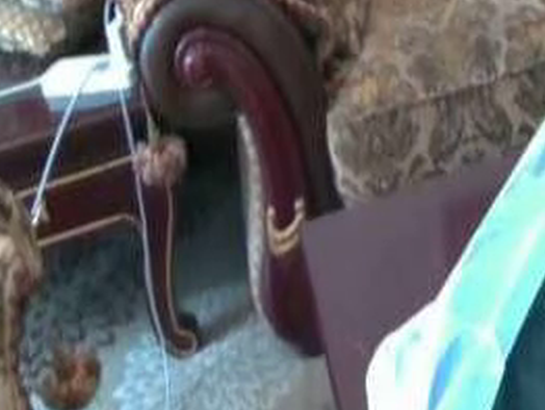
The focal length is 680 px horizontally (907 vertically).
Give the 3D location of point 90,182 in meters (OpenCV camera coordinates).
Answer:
(-0.362, -0.033, 1.447)

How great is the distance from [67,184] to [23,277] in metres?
0.62

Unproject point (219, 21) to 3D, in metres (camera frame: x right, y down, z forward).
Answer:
(-0.088, -0.245, 1.255)

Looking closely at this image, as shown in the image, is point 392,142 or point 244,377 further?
point 244,377

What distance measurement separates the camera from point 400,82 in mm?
1301

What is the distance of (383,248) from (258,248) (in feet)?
1.99

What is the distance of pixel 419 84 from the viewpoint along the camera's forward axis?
50.77 inches

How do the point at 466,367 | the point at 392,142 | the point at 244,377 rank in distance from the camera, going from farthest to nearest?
the point at 244,377 → the point at 392,142 → the point at 466,367

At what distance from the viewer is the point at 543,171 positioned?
0.20 metres

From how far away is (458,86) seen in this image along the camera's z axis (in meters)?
1.27

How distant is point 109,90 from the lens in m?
1.41

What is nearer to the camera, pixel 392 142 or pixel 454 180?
pixel 454 180

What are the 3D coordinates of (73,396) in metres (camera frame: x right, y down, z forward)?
(-0.317, 0.235, 1.142)

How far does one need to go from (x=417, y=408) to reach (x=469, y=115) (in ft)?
3.83

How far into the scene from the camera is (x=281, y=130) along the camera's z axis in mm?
1325

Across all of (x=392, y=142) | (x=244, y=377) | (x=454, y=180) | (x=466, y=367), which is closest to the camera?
(x=466, y=367)

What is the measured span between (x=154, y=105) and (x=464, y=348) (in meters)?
1.17

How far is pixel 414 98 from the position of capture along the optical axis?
1.28 meters

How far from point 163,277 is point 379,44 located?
1.969 ft

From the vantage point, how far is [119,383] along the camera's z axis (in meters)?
1.63

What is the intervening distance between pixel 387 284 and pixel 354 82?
0.59m

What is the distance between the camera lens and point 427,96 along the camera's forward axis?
1.28 metres
